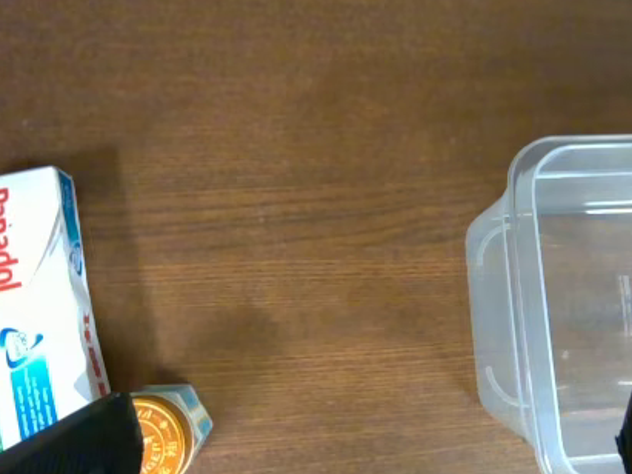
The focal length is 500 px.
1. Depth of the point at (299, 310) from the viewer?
0.264 meters
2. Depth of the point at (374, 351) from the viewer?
0.261 meters
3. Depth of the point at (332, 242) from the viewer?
0.271 meters
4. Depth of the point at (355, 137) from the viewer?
0.282 meters
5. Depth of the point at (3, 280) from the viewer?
0.236 meters
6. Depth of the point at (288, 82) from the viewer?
0.287 meters
